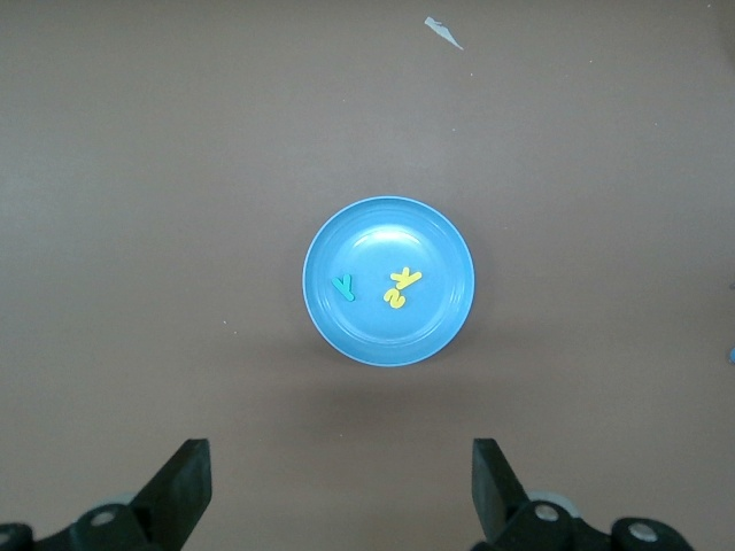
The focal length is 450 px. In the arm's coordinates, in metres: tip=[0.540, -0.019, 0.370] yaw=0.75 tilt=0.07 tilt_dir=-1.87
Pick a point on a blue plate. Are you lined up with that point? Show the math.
Blue plate: at (388, 274)
Where the gripper would land: (380, 294)
Error right in the picture ≈ 0.010 m
Error up in the picture ≈ 0.024 m
Picture right, in the arm's axes = (cos(yaw), sin(yaw)) = (cos(0.75), sin(0.75)) = (0.732, 0.682)
Picture up, in the arm's axes = (-sin(yaw), cos(yaw)) = (-0.682, 0.732)
Move = error right · picture right + error up · picture up = 0.010 · (0.732, 0.682) + 0.024 · (-0.682, 0.732) = (-0.009, 0.024) m
Target = tip + move = (0.540, -0.019) + (-0.009, 0.024) = (0.531, 0.005) m
Length of the move = √((-0.009)² + 0.024²) = 0.026 m
Lined up (within 0.02 m)? 0.026 ≥ 0.02, so no
